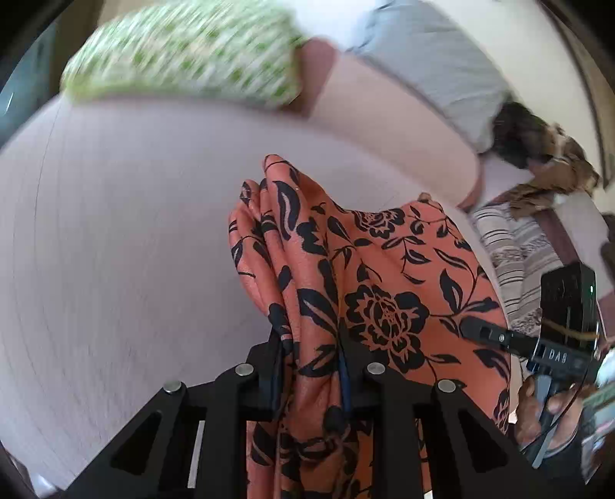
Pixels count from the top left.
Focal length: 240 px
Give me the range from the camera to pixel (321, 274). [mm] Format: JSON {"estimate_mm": 105}
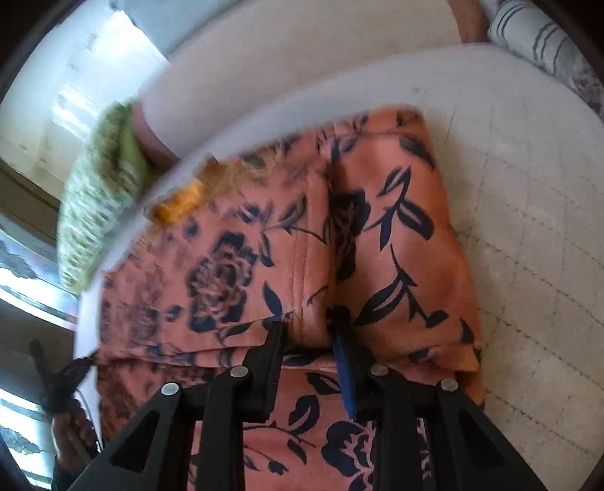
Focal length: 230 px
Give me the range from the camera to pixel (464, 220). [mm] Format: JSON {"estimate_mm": 124}
